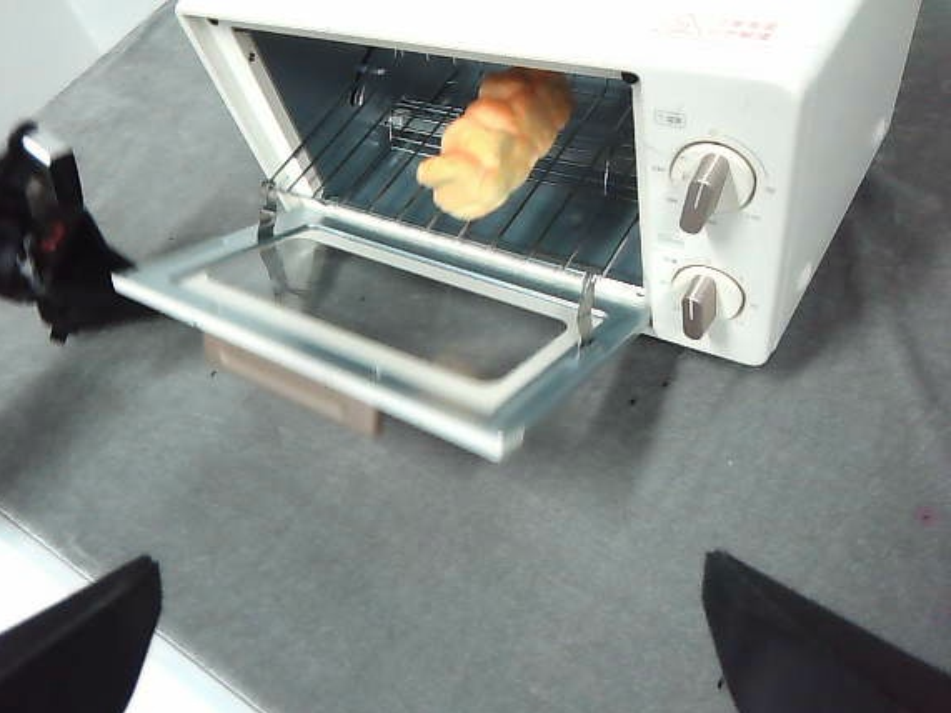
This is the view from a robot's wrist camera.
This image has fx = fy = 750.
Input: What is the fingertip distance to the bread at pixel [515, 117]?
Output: The bread at pixel [515, 117] is 348 millimetres away.
